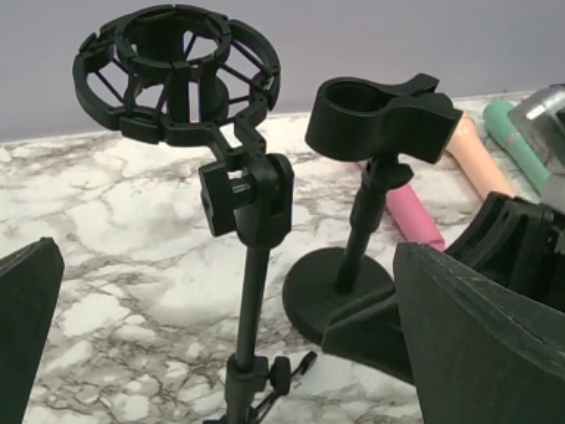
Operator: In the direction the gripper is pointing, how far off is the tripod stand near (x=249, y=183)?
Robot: 6.0 centimeters.
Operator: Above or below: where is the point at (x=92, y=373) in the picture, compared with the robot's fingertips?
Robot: Below.
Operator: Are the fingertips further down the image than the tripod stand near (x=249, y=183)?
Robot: Yes.
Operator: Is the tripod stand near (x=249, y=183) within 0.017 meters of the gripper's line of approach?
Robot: No.
